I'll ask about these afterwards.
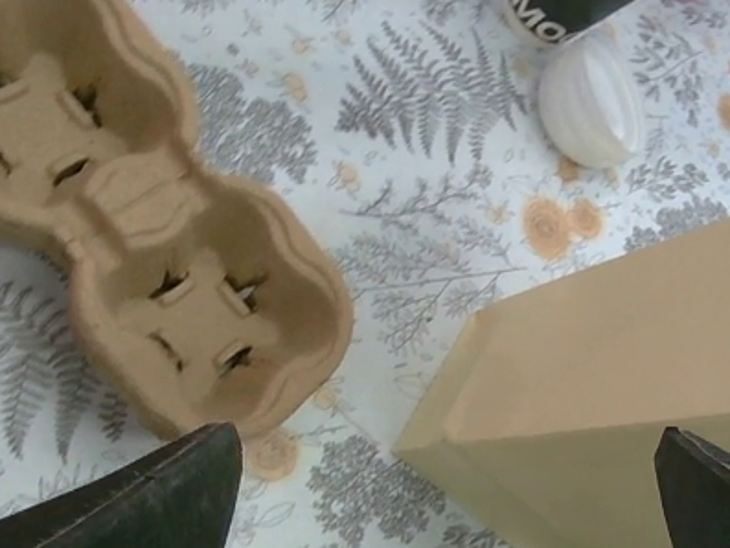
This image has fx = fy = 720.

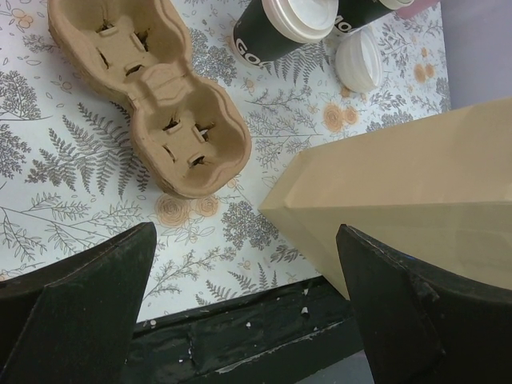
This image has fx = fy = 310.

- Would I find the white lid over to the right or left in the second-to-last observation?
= right
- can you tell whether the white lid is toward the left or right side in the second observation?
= right
